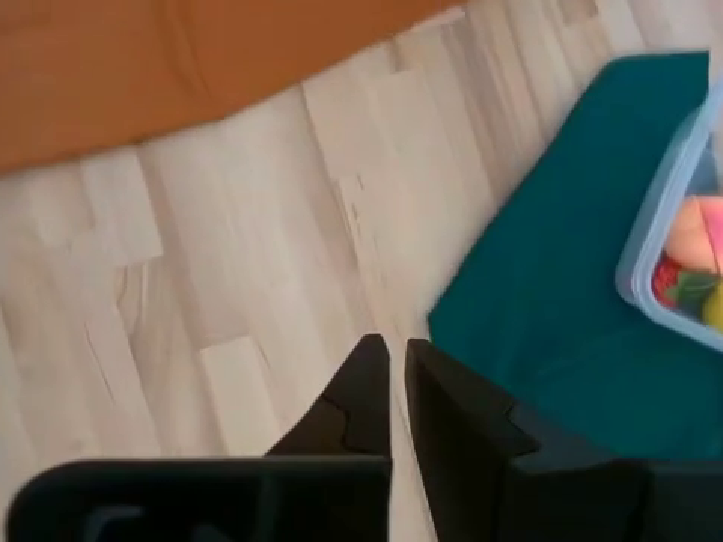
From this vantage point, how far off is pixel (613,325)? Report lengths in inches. ~13.9 inches
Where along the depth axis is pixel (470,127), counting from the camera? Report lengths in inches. ~14.7 inches
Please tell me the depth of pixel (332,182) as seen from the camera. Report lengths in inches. ~14.7 inches
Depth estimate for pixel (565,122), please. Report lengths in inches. ~14.0 inches
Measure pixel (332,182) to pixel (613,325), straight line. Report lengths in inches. ~9.0 inches
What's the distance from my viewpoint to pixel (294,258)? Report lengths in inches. ~14.5 inches
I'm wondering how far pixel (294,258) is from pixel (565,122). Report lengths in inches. ~8.6 inches
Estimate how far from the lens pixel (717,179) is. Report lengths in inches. ~14.4 inches
